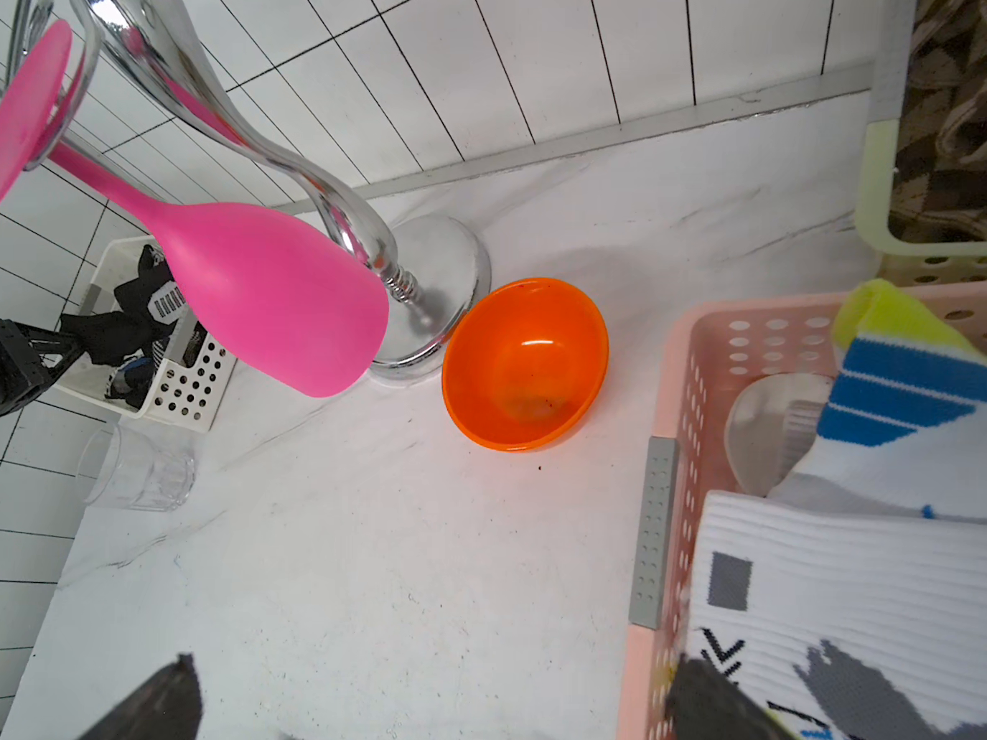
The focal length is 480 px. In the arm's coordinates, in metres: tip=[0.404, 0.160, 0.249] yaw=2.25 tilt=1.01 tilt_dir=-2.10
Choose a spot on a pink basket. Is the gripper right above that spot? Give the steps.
Pink basket: pixel (641, 695)
Where the gripper would land: (628, 674)
Error right in the picture ≈ 0.017 m
Error up in the picture ≈ -0.006 m
Picture right, in the arm's axes = (cos(yaw), sin(yaw)) = (cos(2.25), sin(2.25)) = (-0.628, 0.778)
Picture up, in the arm's axes = (-sin(yaw), cos(yaw)) = (-0.778, -0.628)
Move = error right · picture right + error up · picture up = 0.017 · (-0.628, 0.778) + (-0.006) · (-0.778, -0.628) = (-0.006, 0.017) m
Target = tip + move = (0.404, 0.160) + (-0.006, 0.017) = (0.398, 0.177) m
Length of the move = √((-0.006)² + 0.017²) = 0.018 m
Lined up (within 0.02 m)? 0.018 < 0.02, so yes
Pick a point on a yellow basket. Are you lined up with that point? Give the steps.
Yellow basket: pixel (873, 186)
Where the gripper would land: (628, 674)
Error right in the picture ≈ 0.148 m
Error up in the picture ≈ 0.182 m
Picture right, in the arm's axes = (cos(yaw), sin(yaw)) = (cos(2.25), sin(2.25)) = (-0.628, 0.778)
Picture up, in the arm's axes = (-sin(yaw), cos(yaw)) = (-0.778, -0.628)
Move = error right · picture right + error up · picture up = 0.148 · (-0.628, 0.778) + 0.182 · (-0.778, -0.628) = (-0.235, 0.001) m
Target = tip + move = (0.404, 0.160) + (-0.235, 0.001) = (0.169, 0.161) m
Length of the move = √((-0.235)² + 0.001²) = 0.235 m
Lined up (within 0.02 m)? 0.235 ≥ 0.02, so no
